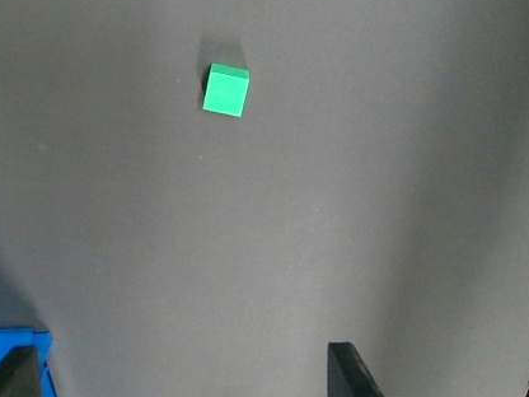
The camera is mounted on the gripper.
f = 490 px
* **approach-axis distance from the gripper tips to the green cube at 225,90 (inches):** 11.1
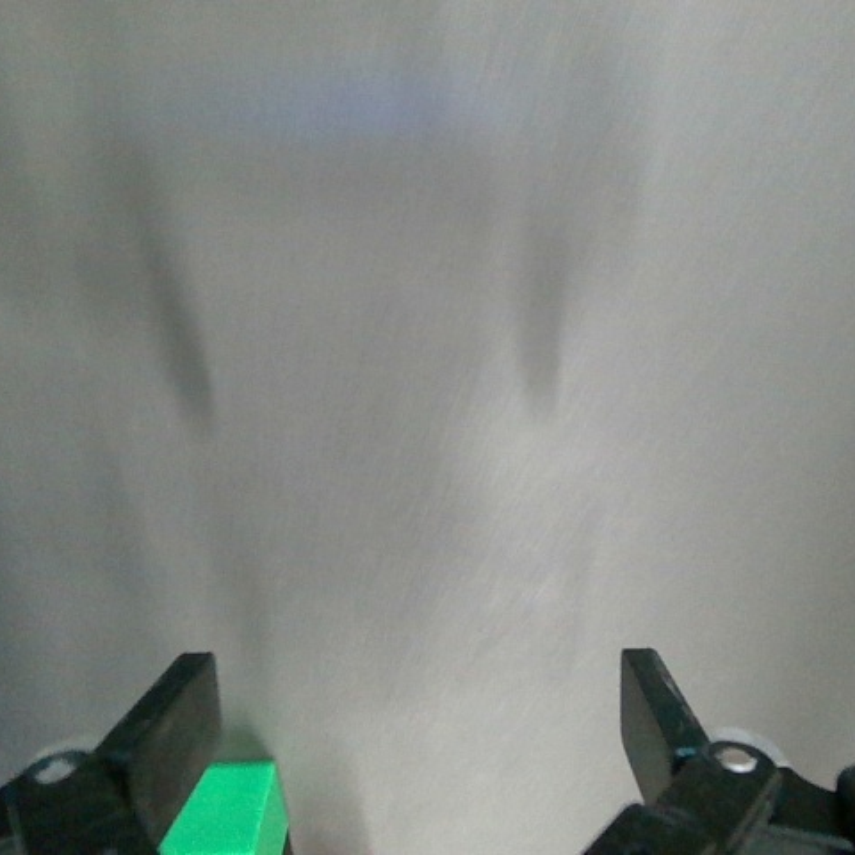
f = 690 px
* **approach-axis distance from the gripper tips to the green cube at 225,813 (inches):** 1.9
